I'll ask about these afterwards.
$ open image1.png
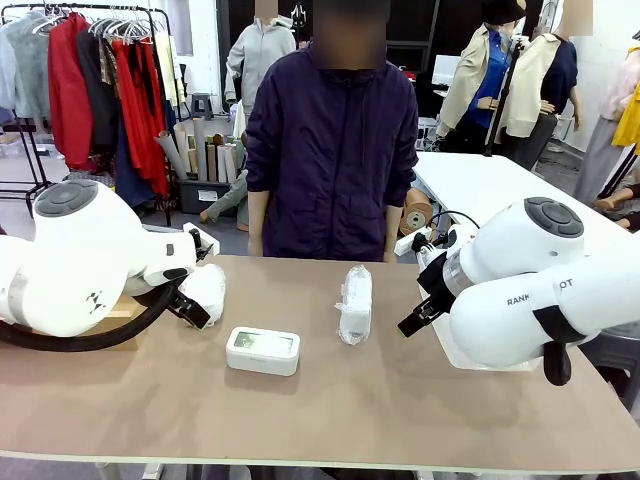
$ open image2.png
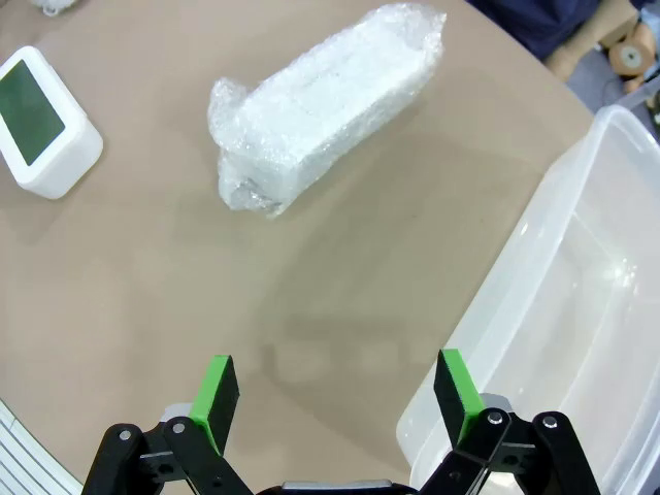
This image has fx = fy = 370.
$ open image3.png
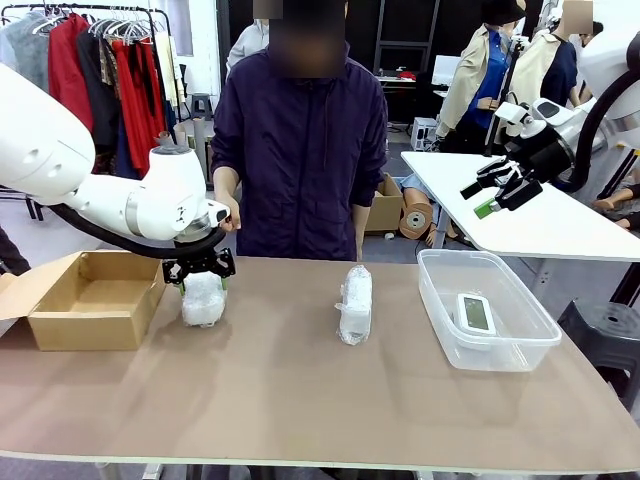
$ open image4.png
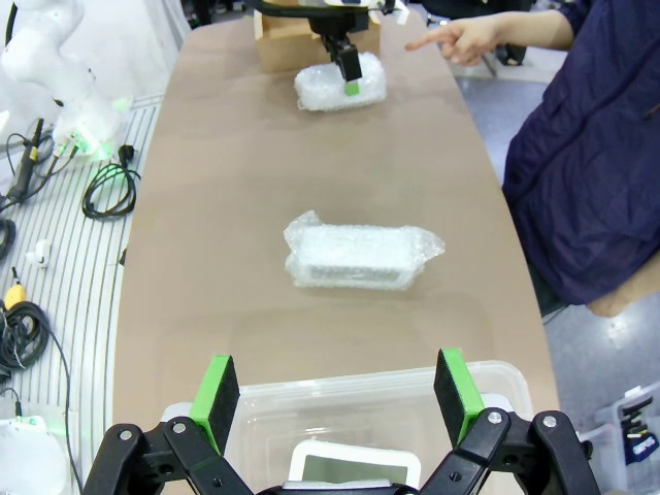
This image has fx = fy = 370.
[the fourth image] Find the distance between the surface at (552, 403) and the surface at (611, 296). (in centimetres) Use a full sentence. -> The straight-line distance between the surface at (552, 403) and the surface at (611, 296) is 29.5 cm.
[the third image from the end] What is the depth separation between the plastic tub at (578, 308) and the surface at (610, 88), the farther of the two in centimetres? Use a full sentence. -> The difference in camera distance, the surface at (610, 88) minus the plastic tub at (578, 308), is 123.3 cm.
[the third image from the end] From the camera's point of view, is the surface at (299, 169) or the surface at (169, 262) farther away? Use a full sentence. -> In terms of distance to the camera, between the surface at (169, 262) and the surface at (299, 169) the larger belongs to the surface at (169, 262).
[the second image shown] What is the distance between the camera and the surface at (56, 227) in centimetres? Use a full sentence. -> Seen from the camera, the surface at (56, 227) lies at a depth of 24.0 cm.
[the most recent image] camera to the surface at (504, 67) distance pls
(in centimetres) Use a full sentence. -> The camera is separated from the surface at (504, 67) by 207.8 cm.
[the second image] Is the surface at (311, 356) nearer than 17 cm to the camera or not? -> no
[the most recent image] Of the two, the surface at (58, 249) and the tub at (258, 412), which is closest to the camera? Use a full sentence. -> Between the surface at (58, 249) and the tub at (258, 412), the lens is nearest to the tub at (258, 412).
